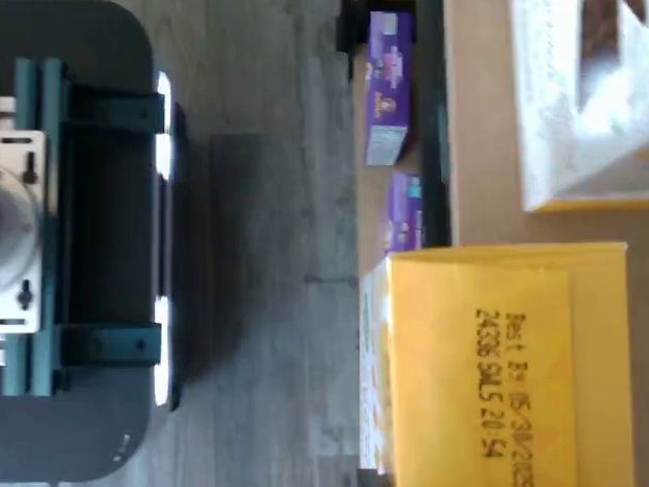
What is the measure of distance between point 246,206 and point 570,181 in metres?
0.84

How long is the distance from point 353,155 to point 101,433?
59.0cm

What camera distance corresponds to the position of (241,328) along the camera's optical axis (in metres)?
1.01

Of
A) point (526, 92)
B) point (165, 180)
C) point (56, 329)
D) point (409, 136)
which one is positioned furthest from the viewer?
point (409, 136)

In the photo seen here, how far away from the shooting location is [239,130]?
1.05 m

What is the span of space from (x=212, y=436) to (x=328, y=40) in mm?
674

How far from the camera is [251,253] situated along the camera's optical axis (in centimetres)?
102.2

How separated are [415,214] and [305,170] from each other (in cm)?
34.3

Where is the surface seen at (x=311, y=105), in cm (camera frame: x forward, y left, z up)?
(105.7, 2.1, 23.1)

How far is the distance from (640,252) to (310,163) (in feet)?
2.61

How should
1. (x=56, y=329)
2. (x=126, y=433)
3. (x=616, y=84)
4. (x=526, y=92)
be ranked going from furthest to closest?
(x=126, y=433)
(x=56, y=329)
(x=526, y=92)
(x=616, y=84)

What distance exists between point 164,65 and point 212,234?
29.7 cm

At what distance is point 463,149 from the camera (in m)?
0.28

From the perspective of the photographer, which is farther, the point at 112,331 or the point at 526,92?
the point at 112,331

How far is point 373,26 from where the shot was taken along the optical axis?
30.42 inches

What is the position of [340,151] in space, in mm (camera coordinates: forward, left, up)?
(1047, -26, 153)

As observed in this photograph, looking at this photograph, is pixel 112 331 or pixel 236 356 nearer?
pixel 112 331

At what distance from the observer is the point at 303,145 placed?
1.05 metres

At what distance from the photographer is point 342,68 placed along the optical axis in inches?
41.98

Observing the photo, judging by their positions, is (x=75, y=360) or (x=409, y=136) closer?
(x=75, y=360)

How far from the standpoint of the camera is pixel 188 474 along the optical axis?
0.97 meters

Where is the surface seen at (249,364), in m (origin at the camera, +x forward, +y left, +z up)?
(0.998, 0.119, -0.191)

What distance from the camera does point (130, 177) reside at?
0.68 meters
